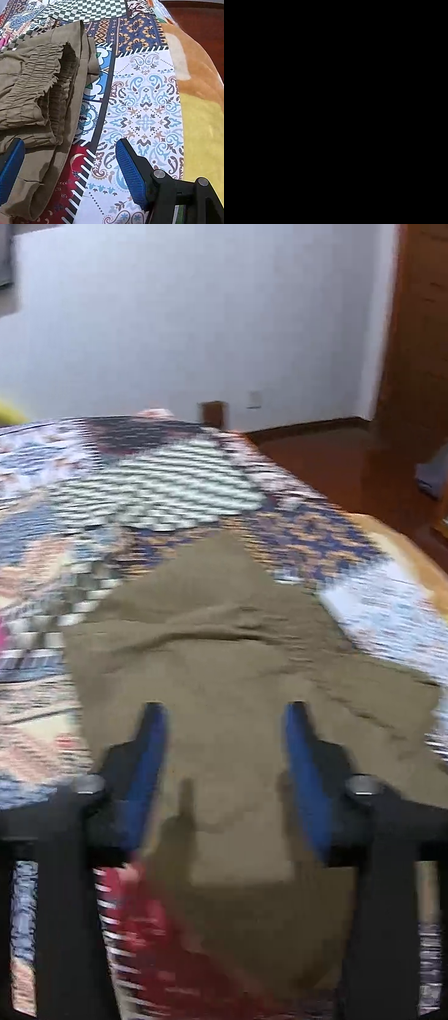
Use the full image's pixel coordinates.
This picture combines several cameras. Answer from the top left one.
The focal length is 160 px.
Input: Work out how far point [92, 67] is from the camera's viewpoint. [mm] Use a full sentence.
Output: The depth of point [92, 67] is 246 millimetres.
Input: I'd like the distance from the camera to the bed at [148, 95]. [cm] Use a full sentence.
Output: The distance from the camera to the bed at [148, 95] is 21.8 centimetres.
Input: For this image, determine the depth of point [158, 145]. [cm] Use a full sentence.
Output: In this image, the depth of point [158, 145] is roughly 17.5 centimetres.
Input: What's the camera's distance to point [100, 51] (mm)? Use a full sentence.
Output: The distance from the camera to point [100, 51] is 294 millimetres.
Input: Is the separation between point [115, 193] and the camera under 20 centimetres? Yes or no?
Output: Yes.
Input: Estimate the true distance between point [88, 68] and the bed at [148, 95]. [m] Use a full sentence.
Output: From point [88, 68] to the bed at [148, 95] it is 0.099 metres.
